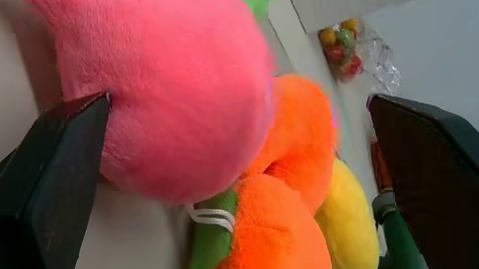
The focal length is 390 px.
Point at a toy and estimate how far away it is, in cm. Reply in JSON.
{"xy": [153, 31], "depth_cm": 10.7}
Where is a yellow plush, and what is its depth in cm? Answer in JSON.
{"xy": [345, 219], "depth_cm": 27.9}
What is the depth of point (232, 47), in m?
0.11
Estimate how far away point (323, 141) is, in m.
0.23
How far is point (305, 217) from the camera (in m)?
0.17
